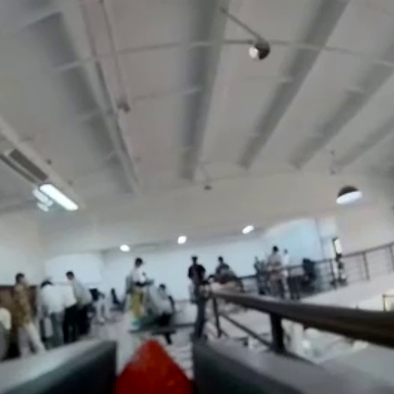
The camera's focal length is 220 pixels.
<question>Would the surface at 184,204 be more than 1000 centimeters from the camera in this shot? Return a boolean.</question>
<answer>false</answer>
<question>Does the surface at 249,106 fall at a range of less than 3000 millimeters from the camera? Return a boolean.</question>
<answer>false</answer>
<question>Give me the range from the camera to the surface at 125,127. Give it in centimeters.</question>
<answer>Looks like 321.4 centimeters.</answer>
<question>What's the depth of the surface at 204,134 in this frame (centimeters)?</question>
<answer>Maybe 390.0 centimeters.</answer>
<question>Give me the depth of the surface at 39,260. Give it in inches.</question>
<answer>I'd estimate 176.8 inches.</answer>
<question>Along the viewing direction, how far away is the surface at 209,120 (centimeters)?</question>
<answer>Approximately 360.1 centimeters.</answer>
